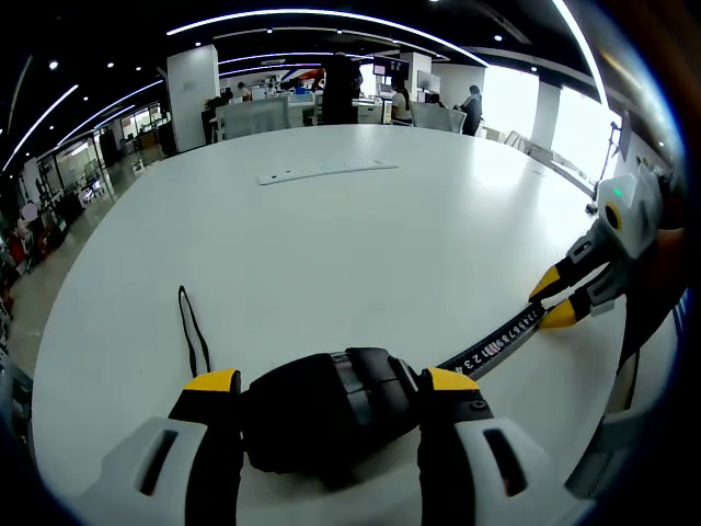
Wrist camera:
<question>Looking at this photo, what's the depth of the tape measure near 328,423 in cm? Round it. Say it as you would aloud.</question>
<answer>six centimetres</answer>
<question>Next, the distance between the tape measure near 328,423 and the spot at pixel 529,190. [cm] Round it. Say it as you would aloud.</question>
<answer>seventy-eight centimetres</answer>
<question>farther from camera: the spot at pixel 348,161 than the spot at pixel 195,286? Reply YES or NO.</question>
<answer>YES</answer>
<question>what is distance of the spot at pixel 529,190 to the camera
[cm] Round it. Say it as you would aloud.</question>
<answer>fifty centimetres</answer>
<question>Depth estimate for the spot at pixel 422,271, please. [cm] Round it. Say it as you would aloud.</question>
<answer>twenty-three centimetres</answer>
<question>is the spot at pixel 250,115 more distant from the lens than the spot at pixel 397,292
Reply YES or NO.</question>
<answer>YES</answer>
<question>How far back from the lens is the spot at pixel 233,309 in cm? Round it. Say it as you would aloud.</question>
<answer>nineteen centimetres</answer>
